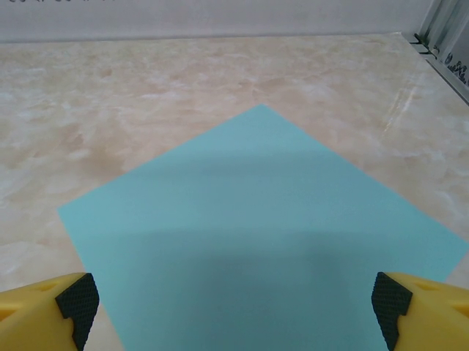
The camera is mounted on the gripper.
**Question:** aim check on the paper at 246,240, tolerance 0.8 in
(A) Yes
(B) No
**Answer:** B

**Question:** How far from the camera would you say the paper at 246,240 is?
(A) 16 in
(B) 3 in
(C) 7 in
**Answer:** C

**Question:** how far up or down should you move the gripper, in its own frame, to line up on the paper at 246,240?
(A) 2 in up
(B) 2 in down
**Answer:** B

